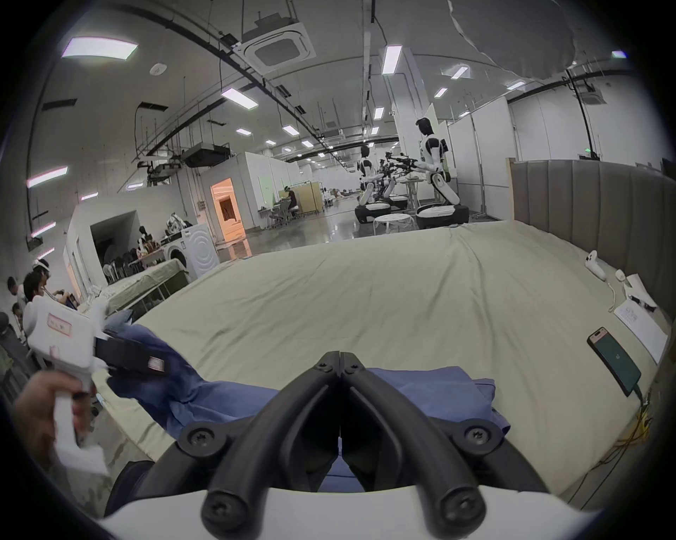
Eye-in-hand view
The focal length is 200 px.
What's the camera's distance to the point at (x=198, y=140)?
Options: 269 centimetres | 559 centimetres
Answer:
559 centimetres
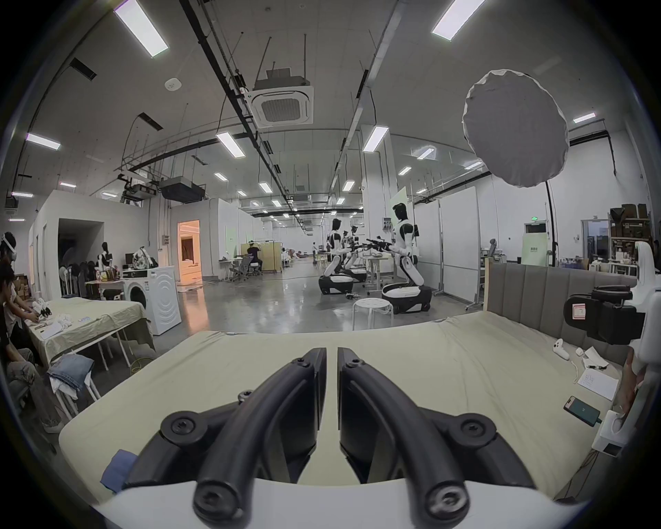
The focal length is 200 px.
What's the camera's distance to the point at (x=331, y=314)?
Options: 294 centimetres | 197 centimetres
Answer:
294 centimetres
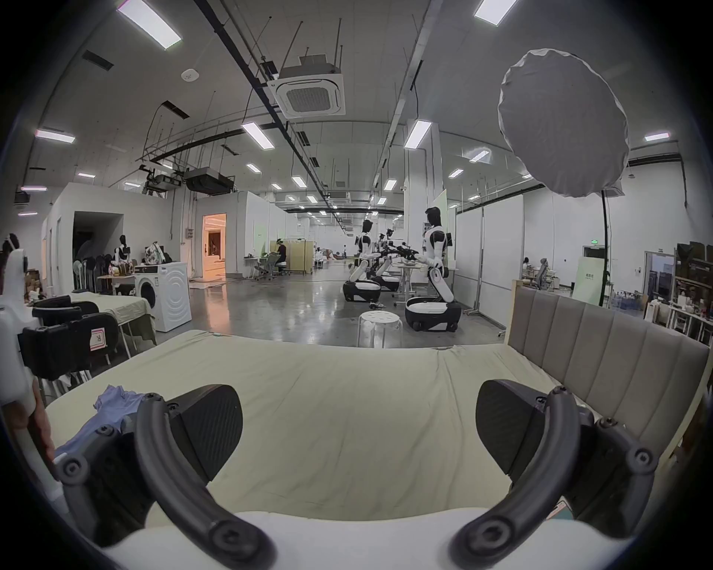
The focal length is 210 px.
What's the camera's distance to the point at (x=321, y=447)?
Options: 89 centimetres | 184 centimetres | 43 centimetres
Answer:
43 centimetres
